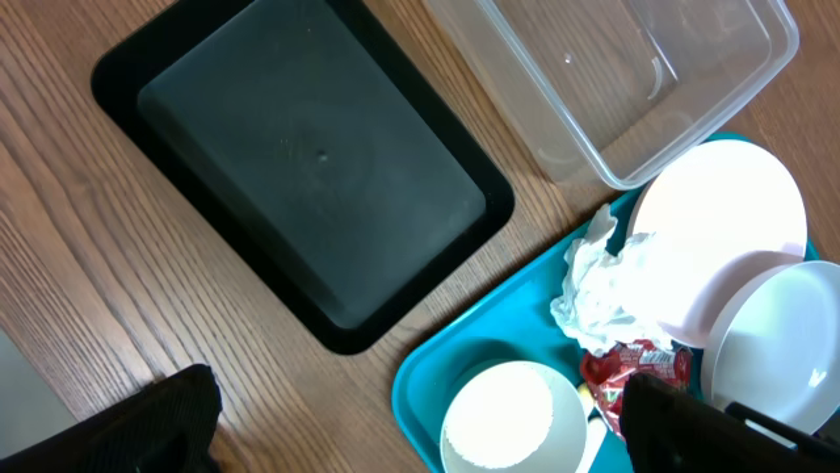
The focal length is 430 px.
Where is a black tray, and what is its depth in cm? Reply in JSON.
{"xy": [276, 235], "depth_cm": 34.0}
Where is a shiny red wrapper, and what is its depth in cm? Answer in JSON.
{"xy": [631, 359], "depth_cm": 36.1}
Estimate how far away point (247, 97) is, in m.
0.335
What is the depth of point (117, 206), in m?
0.321
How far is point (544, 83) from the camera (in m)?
0.274
